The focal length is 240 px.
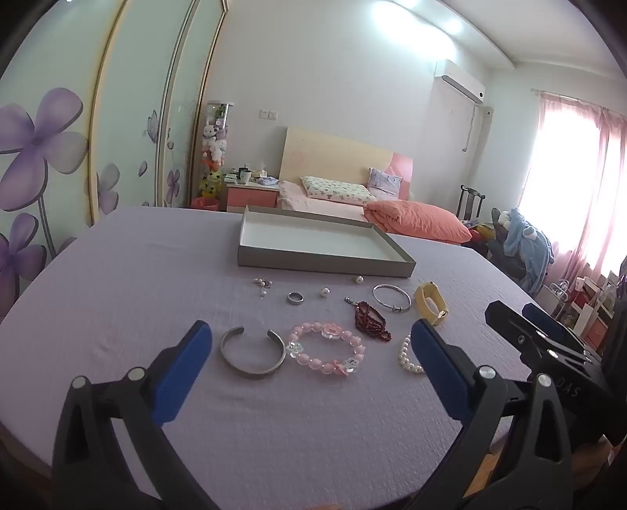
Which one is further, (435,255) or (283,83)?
(283,83)

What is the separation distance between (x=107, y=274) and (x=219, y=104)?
2.101 m

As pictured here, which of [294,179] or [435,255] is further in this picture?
[294,179]

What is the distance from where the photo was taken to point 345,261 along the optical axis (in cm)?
40.0

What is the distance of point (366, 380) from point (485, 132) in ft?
12.375

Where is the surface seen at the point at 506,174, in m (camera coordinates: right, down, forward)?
(2.437, -1.021, 2.173)

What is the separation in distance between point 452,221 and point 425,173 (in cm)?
145.7

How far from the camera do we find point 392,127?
231.0 cm

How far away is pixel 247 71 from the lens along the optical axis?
5.717ft

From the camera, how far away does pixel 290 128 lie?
207.2 cm

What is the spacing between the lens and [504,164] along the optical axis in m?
2.181

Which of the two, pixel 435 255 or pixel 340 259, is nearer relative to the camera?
pixel 340 259

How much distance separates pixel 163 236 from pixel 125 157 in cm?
86.2

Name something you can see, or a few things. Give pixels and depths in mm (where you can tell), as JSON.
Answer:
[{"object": "grey cuff bangle", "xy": [253, 353]}, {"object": "lilac tablecloth", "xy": [118, 283], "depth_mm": 254}, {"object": "shallow grey tray", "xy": [321, 265], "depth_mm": 395}, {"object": "pink bead bracelet", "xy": [325, 349]}]

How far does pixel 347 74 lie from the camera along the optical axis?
1.941 m

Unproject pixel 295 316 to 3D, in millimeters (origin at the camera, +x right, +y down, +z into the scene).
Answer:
(-22, 76, 295)

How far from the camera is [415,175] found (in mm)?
2648

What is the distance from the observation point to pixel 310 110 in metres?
2.072
